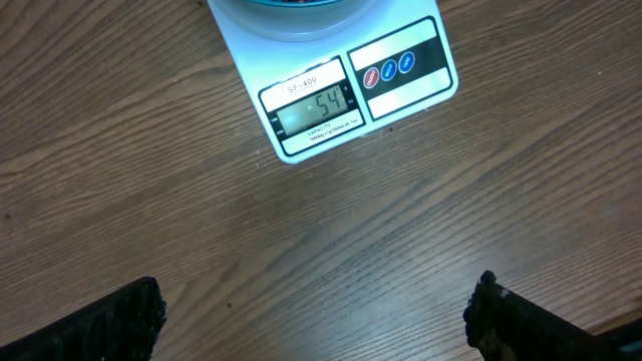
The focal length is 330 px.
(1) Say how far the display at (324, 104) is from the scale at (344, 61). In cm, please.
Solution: 3.5 cm
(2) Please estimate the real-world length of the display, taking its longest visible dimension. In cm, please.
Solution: 5.2 cm
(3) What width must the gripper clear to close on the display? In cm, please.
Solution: 2.1 cm
